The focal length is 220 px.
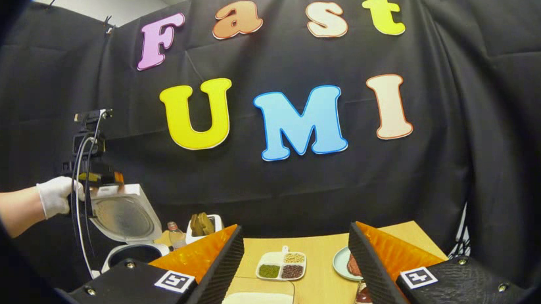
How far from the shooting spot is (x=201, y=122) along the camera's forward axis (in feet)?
2.687

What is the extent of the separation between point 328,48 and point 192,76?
1.931 feet

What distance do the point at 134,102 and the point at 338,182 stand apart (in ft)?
3.307

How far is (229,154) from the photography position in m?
0.830

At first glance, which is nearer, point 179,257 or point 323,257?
point 179,257

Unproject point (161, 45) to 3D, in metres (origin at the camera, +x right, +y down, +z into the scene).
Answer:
(-0.552, -0.567, 0.807)

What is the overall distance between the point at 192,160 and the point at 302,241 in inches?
22.45

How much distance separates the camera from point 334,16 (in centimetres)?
74.6

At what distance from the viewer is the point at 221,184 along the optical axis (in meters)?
0.844

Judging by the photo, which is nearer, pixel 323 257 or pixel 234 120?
pixel 323 257

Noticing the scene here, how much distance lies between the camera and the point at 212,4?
77.0 centimetres

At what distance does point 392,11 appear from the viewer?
710 millimetres

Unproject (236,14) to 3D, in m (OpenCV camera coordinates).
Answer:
(-0.177, -0.709, 0.769)

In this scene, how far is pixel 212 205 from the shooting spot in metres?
0.855

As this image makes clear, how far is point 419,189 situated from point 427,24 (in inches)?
37.70

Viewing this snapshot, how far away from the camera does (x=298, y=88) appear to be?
0.784m

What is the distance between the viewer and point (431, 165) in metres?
0.715

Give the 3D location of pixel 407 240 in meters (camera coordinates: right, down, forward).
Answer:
(0.474, 0.373, 0.576)

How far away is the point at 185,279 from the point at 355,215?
34.02 inches

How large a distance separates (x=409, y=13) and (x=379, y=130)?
2.566ft
